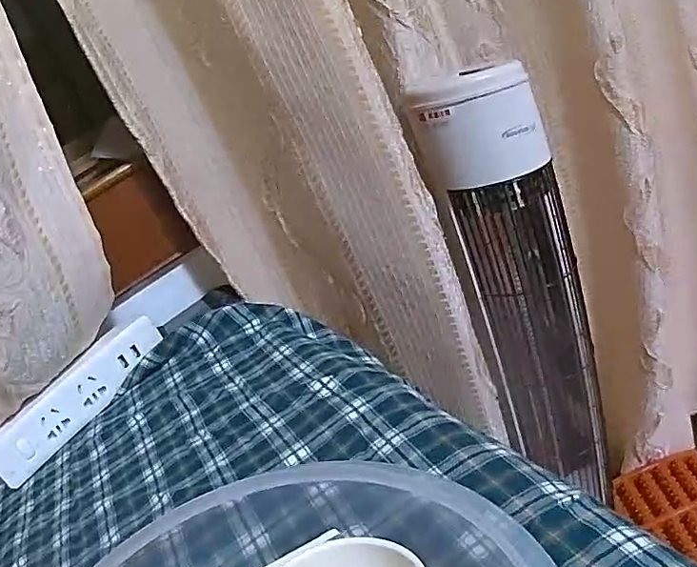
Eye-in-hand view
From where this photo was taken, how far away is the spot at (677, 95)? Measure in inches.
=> 29.6
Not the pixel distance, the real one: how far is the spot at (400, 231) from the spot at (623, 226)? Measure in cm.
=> 38.0
